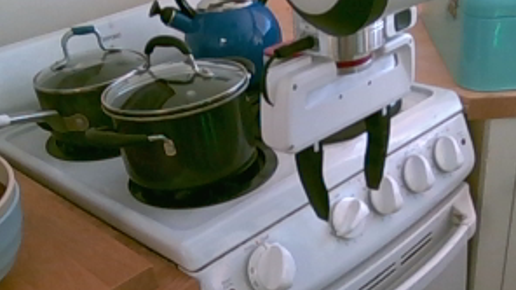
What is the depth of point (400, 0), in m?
0.52
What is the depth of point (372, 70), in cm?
69.6
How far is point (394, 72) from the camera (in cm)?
71.9
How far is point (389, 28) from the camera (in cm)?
65.7
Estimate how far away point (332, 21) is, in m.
0.51
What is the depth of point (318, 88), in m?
0.65
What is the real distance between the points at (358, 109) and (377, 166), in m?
0.09
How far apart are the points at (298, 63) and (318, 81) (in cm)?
2.4
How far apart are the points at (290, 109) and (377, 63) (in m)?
0.13
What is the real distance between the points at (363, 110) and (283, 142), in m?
0.11
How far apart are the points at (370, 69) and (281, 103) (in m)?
0.12
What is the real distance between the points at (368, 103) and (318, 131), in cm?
7.4
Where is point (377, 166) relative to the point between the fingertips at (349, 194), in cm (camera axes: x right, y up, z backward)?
3.1, 3.1, -0.6
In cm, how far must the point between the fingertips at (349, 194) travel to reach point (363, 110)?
10.2
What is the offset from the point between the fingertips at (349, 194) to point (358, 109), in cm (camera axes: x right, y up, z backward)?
0.5, 8.2, 6.7
